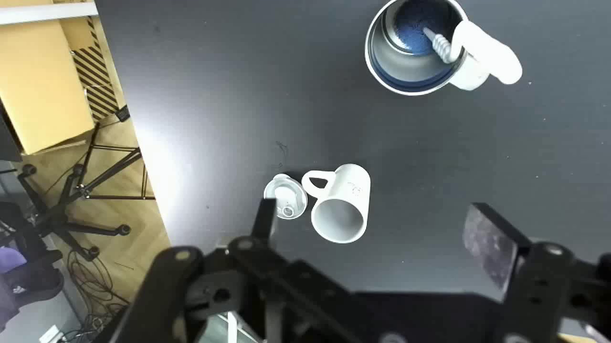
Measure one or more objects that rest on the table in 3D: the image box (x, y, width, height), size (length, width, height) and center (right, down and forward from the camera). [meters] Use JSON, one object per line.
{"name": "white mug", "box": [302, 164, 69, 79], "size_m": [0.113, 0.084, 0.128], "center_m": [0.052, 0.040, 0.582]}

